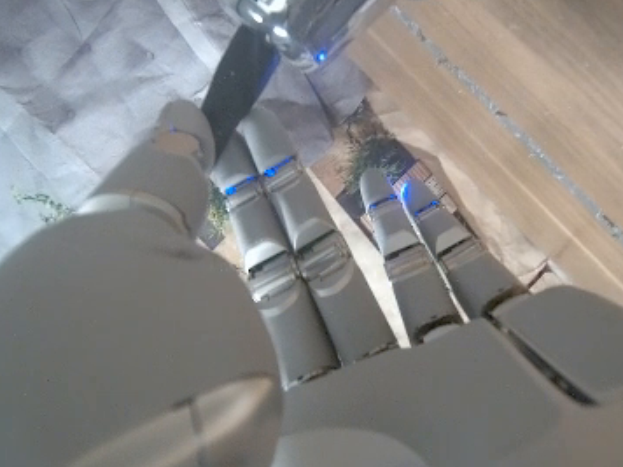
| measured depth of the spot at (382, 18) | 34.5 cm |
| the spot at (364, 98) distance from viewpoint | 56.9 cm |
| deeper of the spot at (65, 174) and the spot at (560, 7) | the spot at (65, 174) |
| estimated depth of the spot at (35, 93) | 69.0 cm |
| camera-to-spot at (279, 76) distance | 62.0 cm |
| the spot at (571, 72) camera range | 18.1 cm |
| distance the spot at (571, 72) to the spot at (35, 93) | 75.8 cm |
